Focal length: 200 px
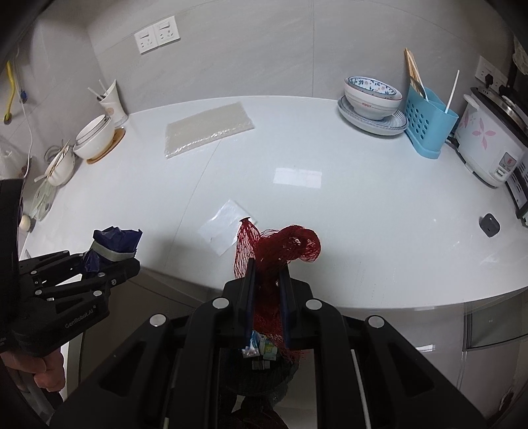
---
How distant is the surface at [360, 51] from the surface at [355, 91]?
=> 15.7 centimeters.
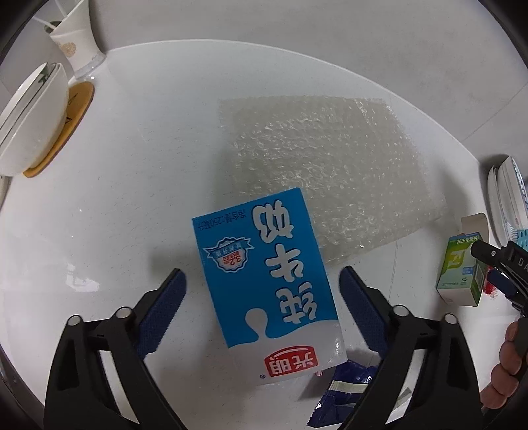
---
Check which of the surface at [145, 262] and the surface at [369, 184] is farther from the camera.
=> The surface at [369, 184].
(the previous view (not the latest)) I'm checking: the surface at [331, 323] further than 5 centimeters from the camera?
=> Yep.
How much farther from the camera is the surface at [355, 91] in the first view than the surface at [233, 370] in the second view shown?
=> 24.3 centimeters.
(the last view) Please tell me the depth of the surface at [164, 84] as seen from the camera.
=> 19.1 centimeters.
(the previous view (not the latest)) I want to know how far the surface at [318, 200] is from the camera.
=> 32.3 centimeters.
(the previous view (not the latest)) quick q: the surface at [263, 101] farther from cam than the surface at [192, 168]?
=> Yep.
